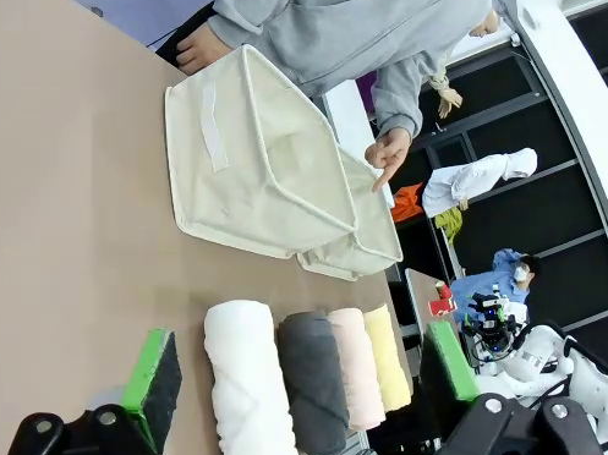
dist the baskets @ (247, 170) to the spot at (579, 268) ... 422 centimeters
the baskets @ (247, 170) z distance from camera ... 48 centimeters
distant one of the spot at (312, 385), the spot at (530, 66) ... The spot at (530, 66)
the spot at (40, 218) camera distance ... 34 centimeters
3D distance between the spot at (584, 272) and the spot at (530, 66) ... 212 centimeters
the spot at (579, 268) depth estimate ... 369 centimeters
